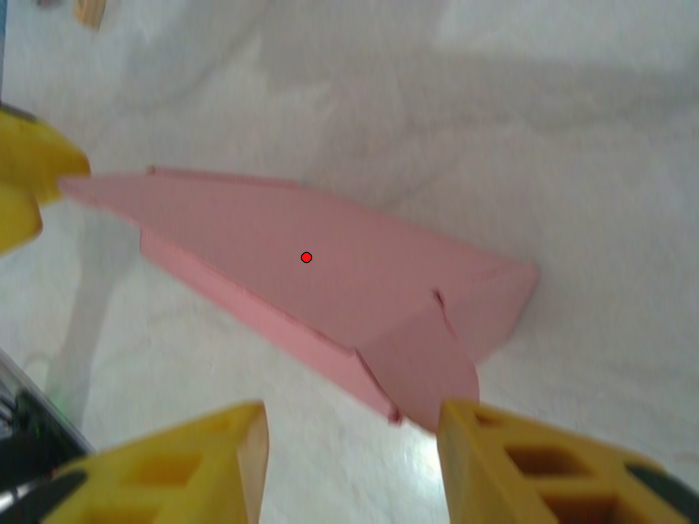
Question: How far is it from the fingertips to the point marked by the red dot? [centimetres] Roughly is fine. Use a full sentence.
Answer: The distance separating the point marked by the red dot from the fingertips is 6 cm.

